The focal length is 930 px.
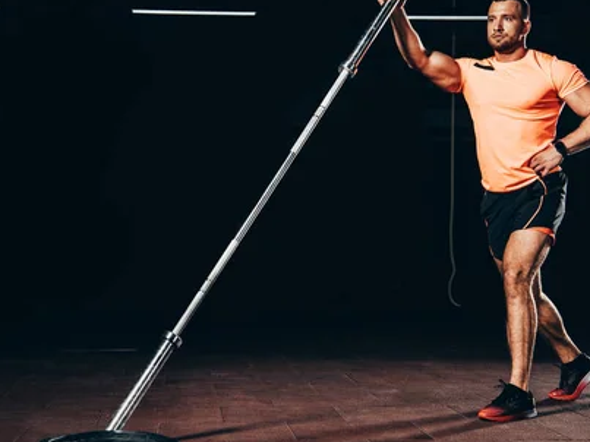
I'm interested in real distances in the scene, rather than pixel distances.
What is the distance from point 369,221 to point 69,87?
11.2ft

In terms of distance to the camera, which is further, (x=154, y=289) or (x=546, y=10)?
(x=154, y=289)

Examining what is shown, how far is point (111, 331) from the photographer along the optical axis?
691 centimetres

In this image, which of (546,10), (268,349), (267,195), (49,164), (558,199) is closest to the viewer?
(267,195)

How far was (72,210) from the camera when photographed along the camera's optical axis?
9329mm

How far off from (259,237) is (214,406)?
240 inches

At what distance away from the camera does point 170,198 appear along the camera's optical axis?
9.86m

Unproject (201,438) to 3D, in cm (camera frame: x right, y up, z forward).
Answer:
(-32, -74, 314)

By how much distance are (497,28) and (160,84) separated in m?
6.38

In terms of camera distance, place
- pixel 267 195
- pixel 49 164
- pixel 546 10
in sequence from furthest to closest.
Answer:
pixel 49 164, pixel 546 10, pixel 267 195

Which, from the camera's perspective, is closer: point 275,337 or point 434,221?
point 275,337

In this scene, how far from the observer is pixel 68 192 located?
30.7 feet

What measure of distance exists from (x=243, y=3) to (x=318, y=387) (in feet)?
13.5

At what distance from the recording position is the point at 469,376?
4731 mm

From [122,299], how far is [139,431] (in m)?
6.42

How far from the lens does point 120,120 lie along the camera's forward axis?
377 inches

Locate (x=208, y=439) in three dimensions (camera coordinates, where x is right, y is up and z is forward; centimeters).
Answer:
(-29, -74, 312)

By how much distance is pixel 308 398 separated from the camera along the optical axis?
4002 mm

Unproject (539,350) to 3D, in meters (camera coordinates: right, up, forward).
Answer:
(1.58, -0.84, 6.05)

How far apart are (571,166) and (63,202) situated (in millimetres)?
5411

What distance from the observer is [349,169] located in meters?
9.98

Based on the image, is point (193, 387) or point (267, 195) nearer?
point (267, 195)

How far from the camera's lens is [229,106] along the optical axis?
388 inches
